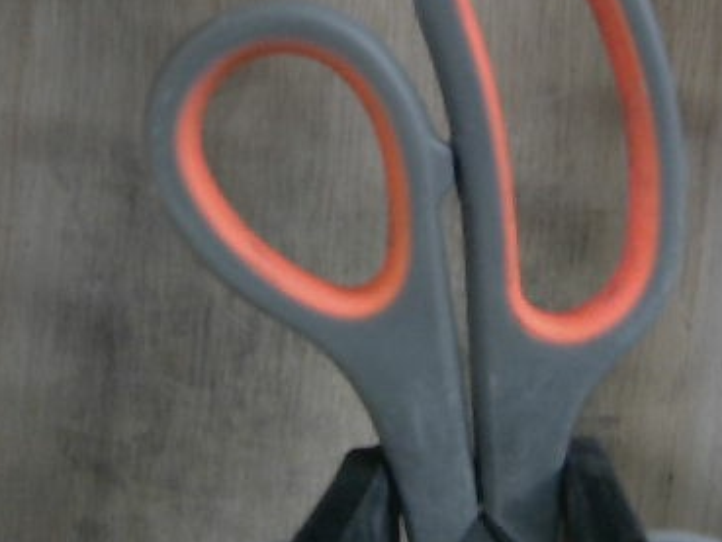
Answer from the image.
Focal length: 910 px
Prompt: Depth of the scissors from the viewer? Tell me briefly.
Response: Maybe 5.5 inches.

Prompt: How far do I shift left or right to line up with the handle at (541,357)? Reply in plain English.
Response: 0.4 inches to the right to line up with the handle at (541,357).

Prompt: Find the distance between the handle at (541,357) and the camera. Answer in a sentence.
Response: Its depth is about 5.4 inches.

Prompt: The gripper should point straight at the scissors. How far must it move in each in-plane direction? Answer in a sentence.
Response: Adjust 0.0 inches to the right and 0.4 inches up.

